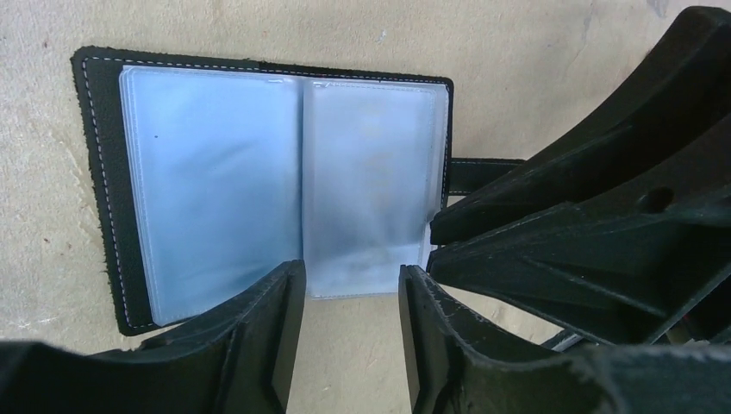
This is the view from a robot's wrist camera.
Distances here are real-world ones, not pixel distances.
Please compute the straight-line distance between the spot at pixel column 659, row 73 and the spot at pixel column 128, row 334. Use a full sentence.
Answer: The segment joining the spot at pixel column 659, row 73 and the spot at pixel column 128, row 334 has a length of 21.3 cm.
Could you check which is nearer to the camera, the spot at pixel column 90, row 162 or the spot at pixel column 340, row 25? Use a full sentence.
Answer: Of the spot at pixel column 90, row 162 and the spot at pixel column 340, row 25, the lower depth value goes to the spot at pixel column 90, row 162.
Find the card holder. Give the pixel, then the depth in cm. (Use "unknown" if it's out of view.)
Answer: column 216, row 180, 14.3 cm
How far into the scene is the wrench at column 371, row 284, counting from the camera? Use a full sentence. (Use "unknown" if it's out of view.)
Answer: unknown
